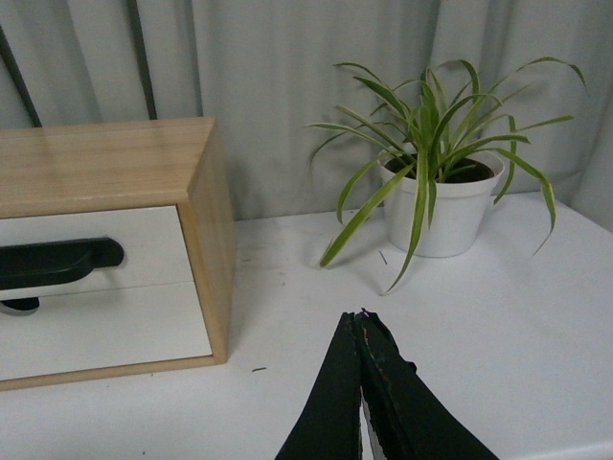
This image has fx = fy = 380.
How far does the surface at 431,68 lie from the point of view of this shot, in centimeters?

57.4 cm.

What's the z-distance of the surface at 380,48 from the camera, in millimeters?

567 mm.

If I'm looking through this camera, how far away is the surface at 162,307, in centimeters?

36.7 cm.

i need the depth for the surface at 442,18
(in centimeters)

54.0 cm.

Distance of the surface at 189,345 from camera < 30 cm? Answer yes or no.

No.

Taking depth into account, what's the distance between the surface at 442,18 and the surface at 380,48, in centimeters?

9.2 cm.

